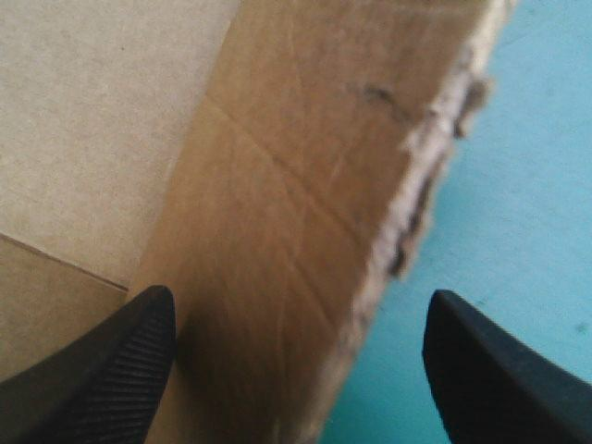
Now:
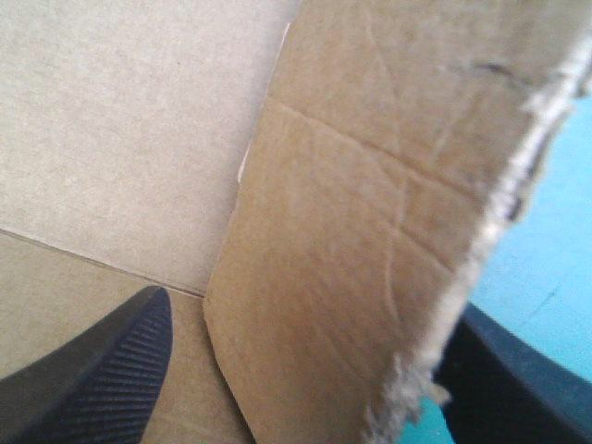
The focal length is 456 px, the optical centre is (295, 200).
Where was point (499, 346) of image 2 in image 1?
on the gripper
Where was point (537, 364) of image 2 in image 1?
on the gripper
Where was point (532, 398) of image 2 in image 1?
on the gripper
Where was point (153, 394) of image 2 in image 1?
on the gripper
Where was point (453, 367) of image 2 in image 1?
on the gripper
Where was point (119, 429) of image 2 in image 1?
on the gripper
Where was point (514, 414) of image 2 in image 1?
on the gripper
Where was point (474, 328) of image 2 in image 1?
on the gripper
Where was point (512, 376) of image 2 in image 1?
on the gripper
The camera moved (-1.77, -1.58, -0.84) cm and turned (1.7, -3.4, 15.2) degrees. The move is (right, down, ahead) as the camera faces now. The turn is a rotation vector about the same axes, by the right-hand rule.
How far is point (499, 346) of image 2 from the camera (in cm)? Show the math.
In image 1: it moves with the camera, so can't triangulate
Estimated depth ≈ 9.1 cm
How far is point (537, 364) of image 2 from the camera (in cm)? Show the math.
In image 1: it moves with the camera, so can't triangulate
Estimated depth ≈ 8.4 cm
